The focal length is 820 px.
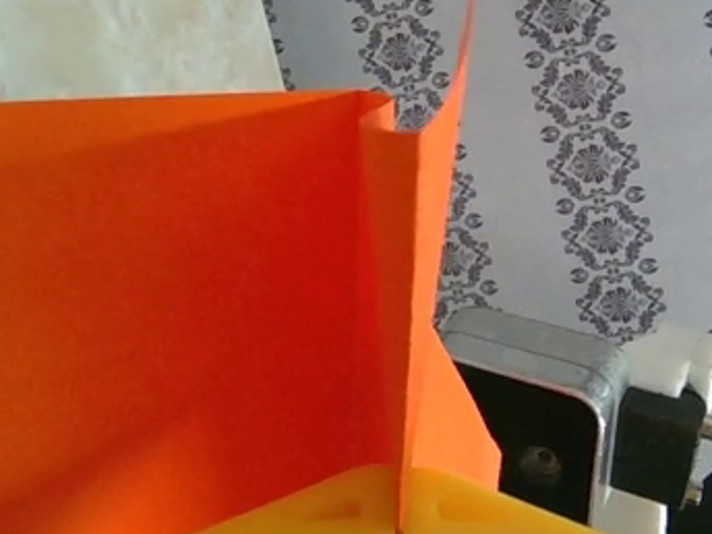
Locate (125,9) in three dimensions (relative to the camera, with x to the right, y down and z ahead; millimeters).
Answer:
(-127, -142, 445)

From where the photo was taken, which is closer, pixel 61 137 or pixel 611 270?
pixel 61 137

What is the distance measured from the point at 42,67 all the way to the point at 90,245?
297mm

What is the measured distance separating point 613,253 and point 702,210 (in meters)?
0.077

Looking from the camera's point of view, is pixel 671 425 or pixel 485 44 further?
pixel 485 44

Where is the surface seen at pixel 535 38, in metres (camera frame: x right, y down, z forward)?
(0.139, -0.177, 0.615)

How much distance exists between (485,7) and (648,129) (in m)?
0.158

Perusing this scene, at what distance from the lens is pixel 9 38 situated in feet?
1.199

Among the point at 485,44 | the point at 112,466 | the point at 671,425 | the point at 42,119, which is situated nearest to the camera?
the point at 42,119

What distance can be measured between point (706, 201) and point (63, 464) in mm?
587

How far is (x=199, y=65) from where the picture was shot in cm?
50.8

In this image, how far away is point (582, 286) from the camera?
26.30 inches

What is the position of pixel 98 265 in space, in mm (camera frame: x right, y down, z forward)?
(-38, 0, 123)

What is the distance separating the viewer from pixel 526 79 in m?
0.627

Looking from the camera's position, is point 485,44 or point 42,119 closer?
point 42,119

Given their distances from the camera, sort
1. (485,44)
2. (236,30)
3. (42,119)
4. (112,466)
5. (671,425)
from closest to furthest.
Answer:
(42,119) → (112,466) → (671,425) → (236,30) → (485,44)

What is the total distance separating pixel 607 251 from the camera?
652 millimetres

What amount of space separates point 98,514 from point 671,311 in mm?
598

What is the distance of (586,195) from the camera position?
2.108 feet

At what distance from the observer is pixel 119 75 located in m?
0.432

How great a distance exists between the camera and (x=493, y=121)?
0.646 metres

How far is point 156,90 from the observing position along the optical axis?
462 mm

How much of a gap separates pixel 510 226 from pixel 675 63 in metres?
0.182
